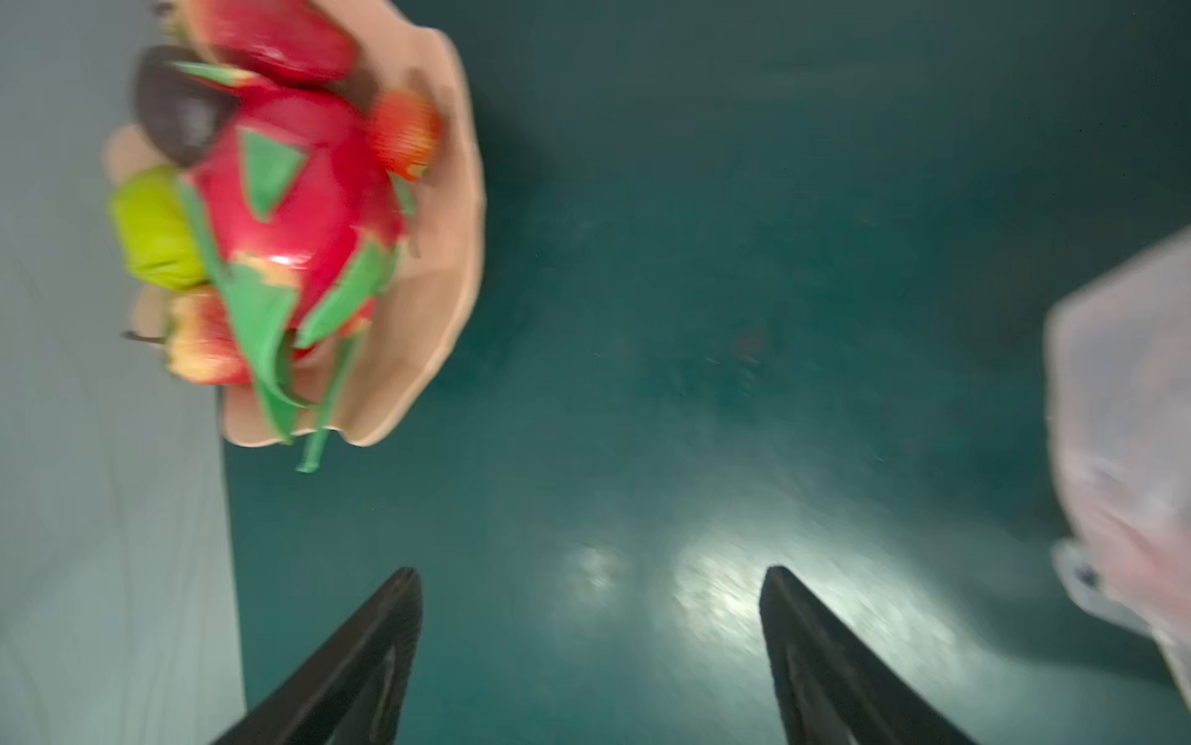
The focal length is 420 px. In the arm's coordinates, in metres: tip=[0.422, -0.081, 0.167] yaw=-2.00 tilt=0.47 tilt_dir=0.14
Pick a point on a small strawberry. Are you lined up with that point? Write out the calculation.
Small strawberry: pixel (407, 120)
Spot straight below the gripper: (658, 432)
Gap right in the picture ≈ -0.119 m
Gap up in the picture ≈ 0.154 m
Picture right, in the arm's axes = (cos(yaw), sin(yaw)) = (cos(-2.00), sin(-2.00)) = (-0.416, -0.909)
Picture up, in the arm's axes = (-sin(yaw), cos(yaw)) = (0.909, -0.416)
Move = gap right * picture right + gap up * picture up = -0.119 * (-0.416, -0.909) + 0.154 * (0.909, -0.416) = (0.189, 0.044) m
Goal = tip + move = (0.422, -0.081) + (0.189, 0.044) = (0.611, -0.037) m
Length of the move = sqrt(0.189^2 + 0.044^2) = 0.194 m
Lined up (within 0.02 m)? 0.194 >= 0.02, so no
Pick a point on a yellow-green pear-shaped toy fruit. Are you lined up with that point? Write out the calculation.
Yellow-green pear-shaped toy fruit: pixel (163, 259)
Spot straight below the gripper: (658, 432)
Gap right in the picture ≈ -0.266 m
Gap up in the picture ≈ 0.095 m
Picture right, in the arm's axes = (cos(yaw), sin(yaw)) = (cos(-2.00), sin(-2.00)) = (-0.416, -0.909)
Picture up, in the arm's axes = (-sin(yaw), cos(yaw)) = (0.909, -0.416)
Move = gap right * picture right + gap up * picture up = -0.266 * (-0.416, -0.909) + 0.095 * (0.909, -0.416) = (0.197, 0.202) m
Goal = tip + move = (0.422, -0.081) + (0.197, 0.202) = (0.619, 0.121) m
Length of the move = sqrt(0.197^2 + 0.202^2) = 0.282 m
Lined up (within 0.02 m)? 0.282 >= 0.02, so no
